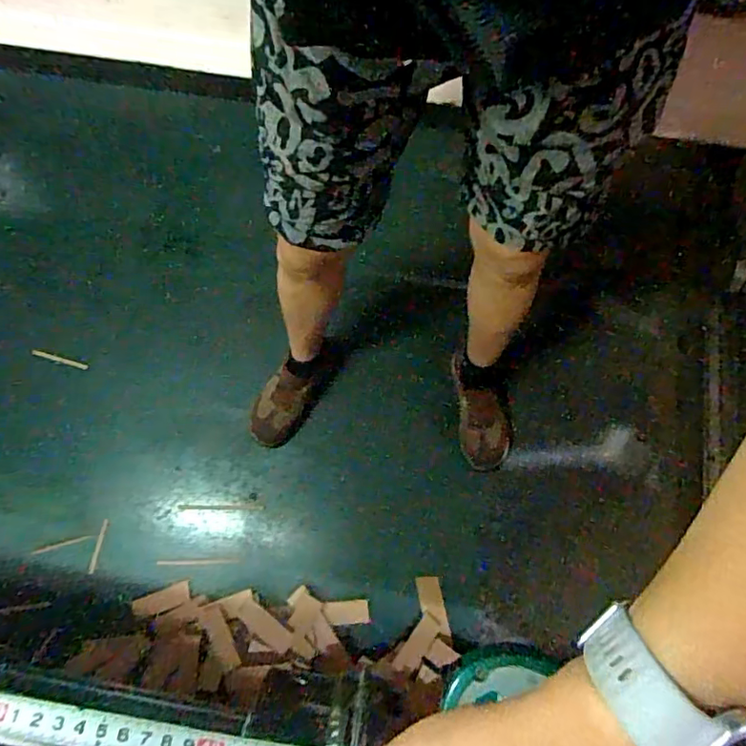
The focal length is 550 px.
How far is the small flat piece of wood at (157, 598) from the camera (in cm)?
105.2
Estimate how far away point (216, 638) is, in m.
1.009
